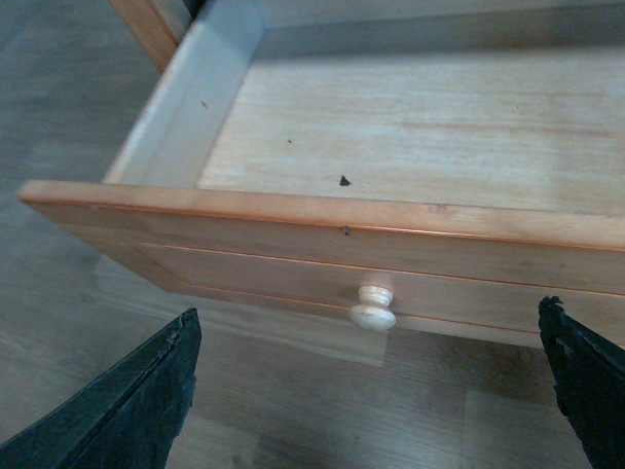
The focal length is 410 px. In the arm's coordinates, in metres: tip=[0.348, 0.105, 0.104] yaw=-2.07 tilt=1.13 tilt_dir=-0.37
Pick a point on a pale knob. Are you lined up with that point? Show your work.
Pale knob: pixel (373, 315)
Where the gripper would land if it went straight down: (411, 419)
Error right in the picture ≈ -0.011 m
Error up in the picture ≈ 0.041 m
Picture right, in the arm's axes = (cos(yaw), sin(yaw)) = (cos(-2.07), sin(-2.07)) = (-0.479, -0.878)
Picture up, in the arm's axes = (-sin(yaw), cos(yaw)) = (0.878, -0.479)
Move = error right × picture right + error up × picture up = -0.011 × (-0.479, -0.878) + 0.041 × (0.878, -0.479) = (0.041, -0.010) m
Goal = tip + move = (0.348, 0.105) + (0.041, -0.010) = (0.389, 0.095) m
Distance to move = √(0.041² + (-0.010)²) = 0.042 m
Lined up (within 0.02 m)? 0.042 ≥ 0.02, so no
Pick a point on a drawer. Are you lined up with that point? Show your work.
Drawer: pixel (442, 137)
Where the gripper would land if it went straight down: (411, 419)
Error right in the picture ≈ 0.044 m
Error up in the picture ≈ 0.194 m
Picture right, in the arm's axes = (cos(yaw), sin(yaw)) = (cos(-2.07), sin(-2.07)) = (-0.479, -0.878)
Picture up, in the arm's axes = (-sin(yaw), cos(yaw)) = (0.878, -0.479)
Move = error right × picture right + error up × picture up = 0.044 × (-0.479, -0.878) + 0.194 × (0.878, -0.479) = (0.149, -0.132) m
Goal = tip + move = (0.348, 0.105) + (0.149, -0.132) = (0.497, -0.027) m
Distance to move = √(0.149² + (-0.132)²) = 0.199 m
Lined up (within 0.02 m)? 0.199 ≥ 0.02, so no
